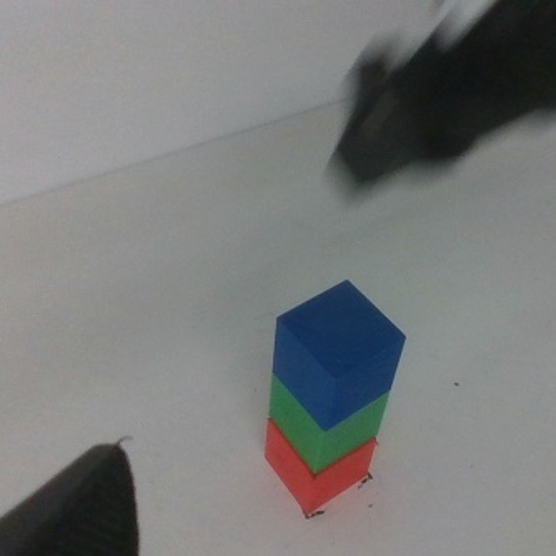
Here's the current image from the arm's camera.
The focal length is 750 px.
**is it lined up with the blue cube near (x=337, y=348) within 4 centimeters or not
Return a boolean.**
false

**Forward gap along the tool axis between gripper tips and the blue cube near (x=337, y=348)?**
25.9 centimeters

